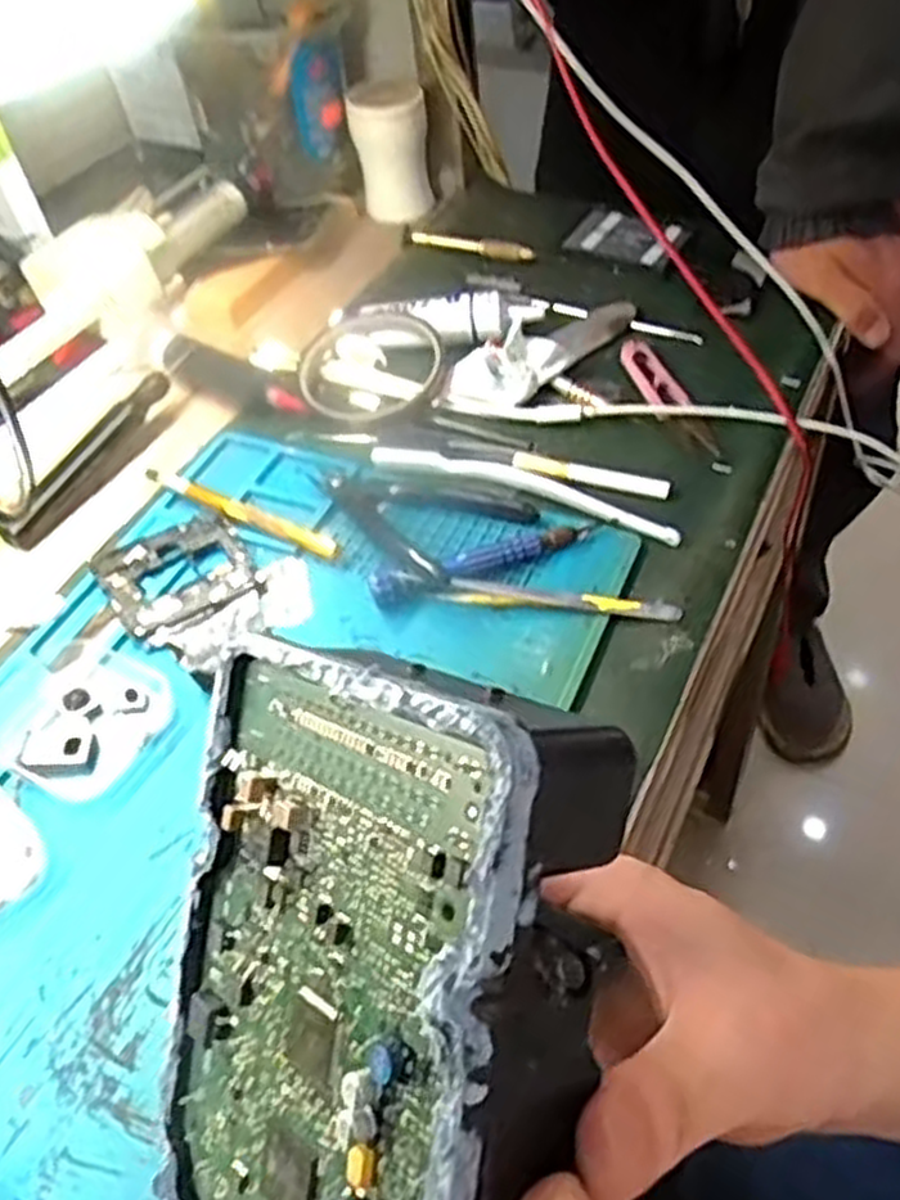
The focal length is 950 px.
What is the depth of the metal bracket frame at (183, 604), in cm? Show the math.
Opposite edges: (109, 606), (248, 552)
Real size across the line of sight ~ 7.2 cm
Size in the image = sqrt((248 - 109)**2 + (606 - 552)**2) = 149 px
Distance from the camera = focal length * real size / size in the image = 950 * 7.2 / 149 = 45.9 cm
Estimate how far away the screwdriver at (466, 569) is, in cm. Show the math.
Opposite edges: (370, 591), (592, 532)
Real size across the line of sight ~ 11.1 cm
Size in the image = sqrt((592 - 370)**2 + (591 - 532)**2) = 230 px
Distance from the camera = focal length * real size / size in the image = 950 * 11.1 / 230 = 45.8 cm
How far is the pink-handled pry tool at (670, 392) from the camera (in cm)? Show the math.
Opposite edges: (623, 341), (718, 459)
Real size across the line of sight ~ 8.8 cm
Size in the image = sqrt((718 - 623)**2 + (459 - 341)**2) = 151 px
Distance from the camera = focal length * real size / size in the image = 950 * 8.8 / 151 = 55.4 cm
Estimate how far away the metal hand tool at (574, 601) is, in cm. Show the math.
Opposite edges: (440, 590), (683, 616)
Real size across the line of sight ~ 11.4 cm
Size in the image = sqrt((683 - 440)**2 + (616 - 590)**2) = 244 px
Distance from the camera = focal length * real size / size in the image = 950 * 11.4 / 244 = 44.4 cm
